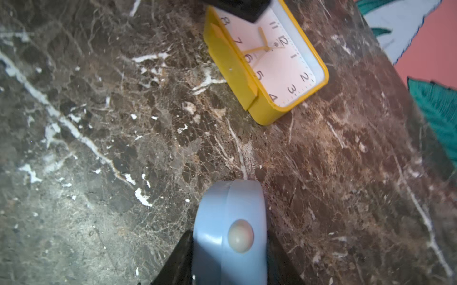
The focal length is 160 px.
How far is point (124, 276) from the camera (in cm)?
14.4
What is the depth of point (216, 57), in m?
0.196
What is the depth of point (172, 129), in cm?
17.8
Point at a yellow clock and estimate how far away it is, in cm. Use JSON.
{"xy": [264, 54], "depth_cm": 19.3}
